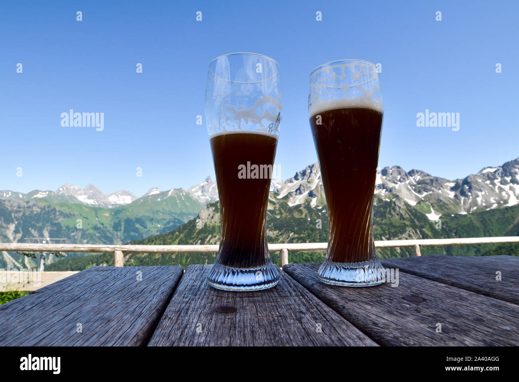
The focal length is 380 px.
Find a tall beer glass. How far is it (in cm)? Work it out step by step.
Pixel: (243, 164)
Edges: (243, 52), (243, 289)
Apparent span = 289 - 52 = 237 px
Physical span: about 24.6 cm
Distance = focal length * physical span / apparent span = 380 * 24.6 / 237 = 39.4 cm
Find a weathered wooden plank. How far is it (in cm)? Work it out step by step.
Pixel: (251, 316)
Edges: (165, 310), (375, 345)
Apparent span = sqrt((375 - 165)^2 + (345 - 310)^2) = 213 px
Physical span: about 15.1 cm
Distance = focal length * physical span / apparent span = 380 * 15.1 / 213 = 26.9 cm
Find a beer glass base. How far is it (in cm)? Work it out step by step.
Pixel: (243, 277)
Edges: (207, 278), (278, 277)
Apparent span = sqrt((278 - 207)^2 + (278 - 277)^2) = 71 px
Physical span: about 7.0 cm
Distance = focal length * physical span / apparent span = 380 * 7.0 / 71 = 37.5 cm
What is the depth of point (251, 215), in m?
0.410
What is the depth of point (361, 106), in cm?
41.0
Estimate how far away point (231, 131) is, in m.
0.398
